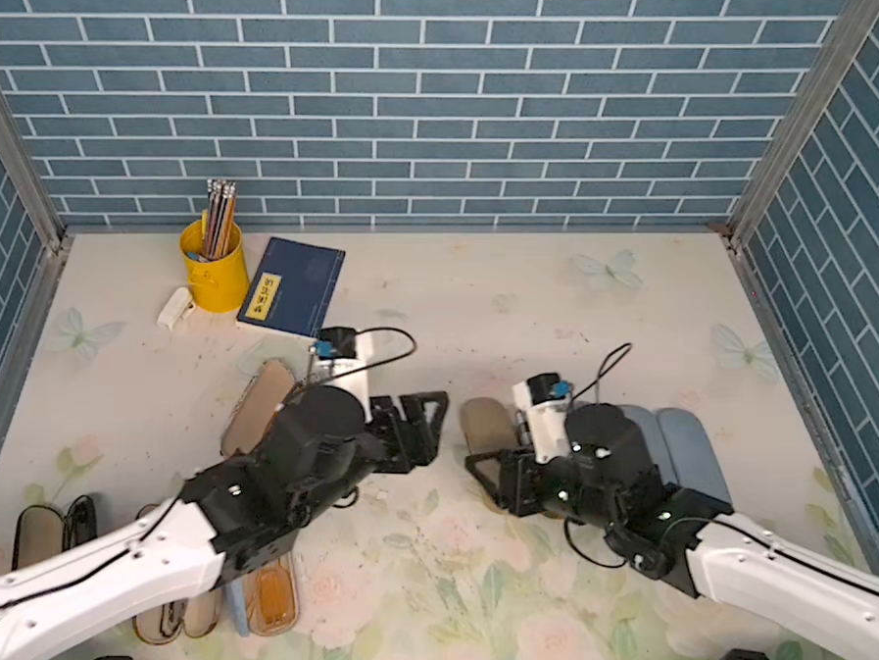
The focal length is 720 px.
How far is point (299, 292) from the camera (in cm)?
113.3
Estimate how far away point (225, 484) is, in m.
0.582
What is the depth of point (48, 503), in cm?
92.1
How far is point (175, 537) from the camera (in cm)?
53.3
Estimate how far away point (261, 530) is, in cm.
55.7
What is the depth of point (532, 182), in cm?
119.2
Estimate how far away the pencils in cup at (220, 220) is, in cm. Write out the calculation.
Edges: (218, 261), (222, 178)
Real span: about 12.5 cm
Apparent span = sqrt((222 - 218)^2 + (261 - 178)^2) = 83 px
Depth = focal length * real span / apparent span = 720 * 12.5 / 83 = 108.4 cm
